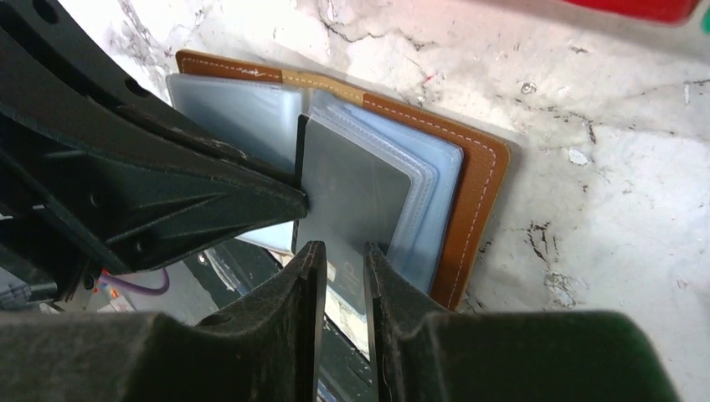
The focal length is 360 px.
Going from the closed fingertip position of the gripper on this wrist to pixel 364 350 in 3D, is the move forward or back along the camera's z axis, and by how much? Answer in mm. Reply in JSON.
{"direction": "forward", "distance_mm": 51}

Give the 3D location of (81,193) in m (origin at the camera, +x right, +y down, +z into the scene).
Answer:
(-0.098, -0.004, 0.128)

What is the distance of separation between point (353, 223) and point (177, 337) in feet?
0.390

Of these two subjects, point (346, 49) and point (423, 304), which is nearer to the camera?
point (423, 304)

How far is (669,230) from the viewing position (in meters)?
0.090

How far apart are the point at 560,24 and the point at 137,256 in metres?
0.172

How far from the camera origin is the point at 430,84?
12.2cm

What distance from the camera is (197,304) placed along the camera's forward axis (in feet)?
1.239

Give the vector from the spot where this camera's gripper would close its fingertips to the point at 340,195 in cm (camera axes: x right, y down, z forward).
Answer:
(-0.2, -2.2, 0.4)

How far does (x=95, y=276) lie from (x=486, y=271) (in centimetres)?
15.5

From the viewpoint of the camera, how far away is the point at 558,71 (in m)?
0.096

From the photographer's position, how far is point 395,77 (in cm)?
13.1

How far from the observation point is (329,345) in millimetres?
225

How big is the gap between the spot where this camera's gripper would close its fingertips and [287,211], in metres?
0.034

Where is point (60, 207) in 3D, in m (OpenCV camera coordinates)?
(-0.101, 0.001, 0.122)

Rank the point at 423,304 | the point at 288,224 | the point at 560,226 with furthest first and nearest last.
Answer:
the point at 288,224, the point at 560,226, the point at 423,304

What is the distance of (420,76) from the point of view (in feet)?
0.406

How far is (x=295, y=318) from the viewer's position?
3.17 inches

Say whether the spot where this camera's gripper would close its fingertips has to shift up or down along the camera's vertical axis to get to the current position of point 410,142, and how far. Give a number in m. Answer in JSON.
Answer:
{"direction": "up", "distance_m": 0.040}

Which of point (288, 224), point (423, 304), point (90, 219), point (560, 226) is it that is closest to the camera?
point (423, 304)

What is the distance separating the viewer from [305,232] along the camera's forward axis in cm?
17.9

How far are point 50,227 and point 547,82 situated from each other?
180 mm

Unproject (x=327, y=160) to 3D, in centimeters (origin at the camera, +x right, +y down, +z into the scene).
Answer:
(-1.2, -1.8, 15.0)

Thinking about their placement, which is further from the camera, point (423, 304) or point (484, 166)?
point (484, 166)

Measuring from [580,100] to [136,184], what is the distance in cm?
15.0

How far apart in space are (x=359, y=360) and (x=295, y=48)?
0.169 metres

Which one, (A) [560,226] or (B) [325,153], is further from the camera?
(B) [325,153]
